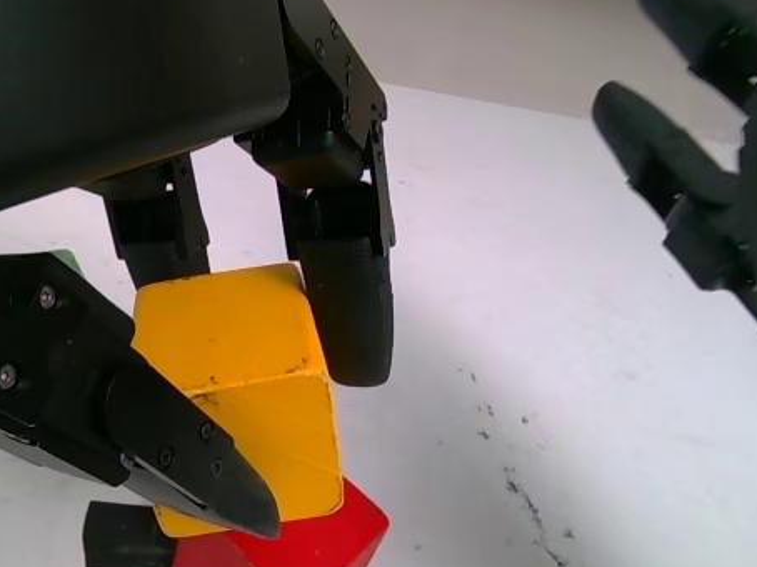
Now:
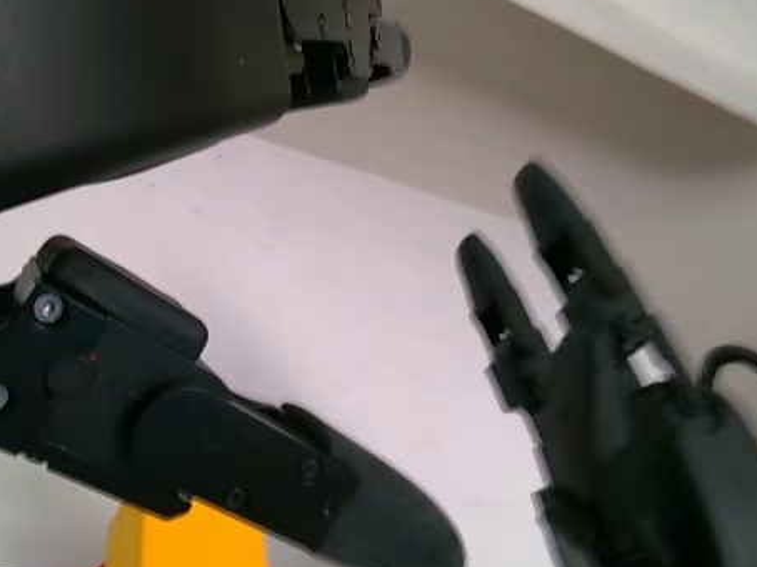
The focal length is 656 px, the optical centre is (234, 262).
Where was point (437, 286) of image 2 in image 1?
[609, 216]
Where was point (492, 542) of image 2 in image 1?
[727, 496]
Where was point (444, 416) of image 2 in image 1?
[636, 352]
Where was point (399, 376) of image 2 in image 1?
[571, 310]
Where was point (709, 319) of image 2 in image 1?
out of view
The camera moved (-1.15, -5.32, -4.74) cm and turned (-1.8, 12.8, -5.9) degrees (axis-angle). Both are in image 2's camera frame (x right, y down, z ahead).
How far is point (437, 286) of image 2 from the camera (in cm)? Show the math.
In image 1: (609, 216)
Lens distortion: small
With the camera's turn undone = (609, 216) rotated by (1.8, -12.8, 5.9) degrees = (438, 229)
Disparity in y = 229 - 286 = -57 px
Pixels from centre = 229 - 262 = -33 px
Depth = (focal length · move down - pixels from centre · move ahead) / disparity = (656 · (-5.32) - (-33) · (-4.74)) / (-57) = (-3489.92 - 156.42) / (-57) = -3646.34 / (-57) = 64.0 cm
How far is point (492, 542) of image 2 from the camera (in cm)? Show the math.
In image 1: (727, 496)
Lens distortion: small
With the camera's turn undone = (727, 496) rotated by (1.8, -12.8, 5.9) degrees = (503, 482)
Disparity in y = 482 - 542 = -60 px
Pixels from centre = 482 - 262 = 220 px
Depth = (focal length · move down - pixels from centre · move ahead) / disparity = (656 · (-5.32) - 220 · (-4.74)) / (-60) = (-3489.92 - (-1042.8)) / (-60) = -2447.12 / (-60) = 40.8 cm
